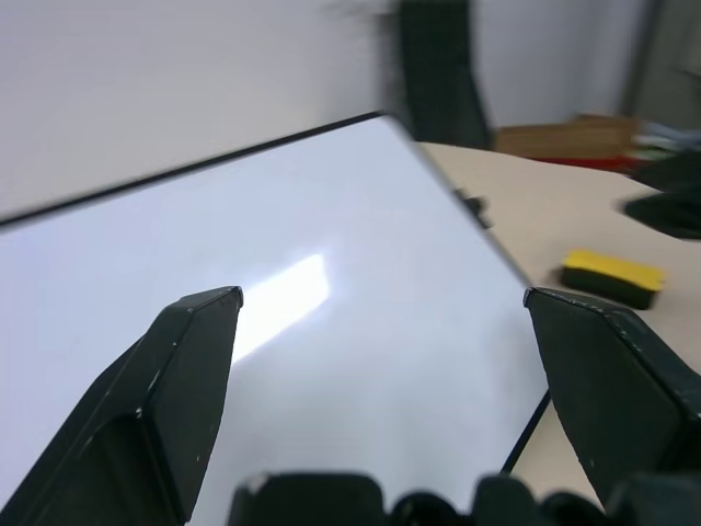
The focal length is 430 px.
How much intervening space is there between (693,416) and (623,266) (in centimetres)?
40.5

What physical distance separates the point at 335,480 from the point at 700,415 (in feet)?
0.163

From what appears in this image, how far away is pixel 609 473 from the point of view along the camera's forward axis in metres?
0.072

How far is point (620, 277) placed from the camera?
388 millimetres

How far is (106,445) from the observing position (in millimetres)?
57

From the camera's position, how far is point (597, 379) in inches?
2.99

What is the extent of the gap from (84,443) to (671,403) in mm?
80

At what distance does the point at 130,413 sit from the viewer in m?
0.058

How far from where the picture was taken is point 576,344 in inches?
3.28

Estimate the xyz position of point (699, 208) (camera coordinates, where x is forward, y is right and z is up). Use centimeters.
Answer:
(20.5, 16.8, 2.7)

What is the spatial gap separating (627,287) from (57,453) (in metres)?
0.441

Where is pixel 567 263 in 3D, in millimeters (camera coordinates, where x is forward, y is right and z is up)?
(404, 204, 1)

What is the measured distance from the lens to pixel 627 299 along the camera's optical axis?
1.287ft

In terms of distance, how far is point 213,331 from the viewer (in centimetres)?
8.4

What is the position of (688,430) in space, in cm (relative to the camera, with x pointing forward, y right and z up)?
(5.8, 4.6, -2.3)

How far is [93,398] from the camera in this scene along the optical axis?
6.1 centimetres

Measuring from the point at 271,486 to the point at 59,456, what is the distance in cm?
2.8
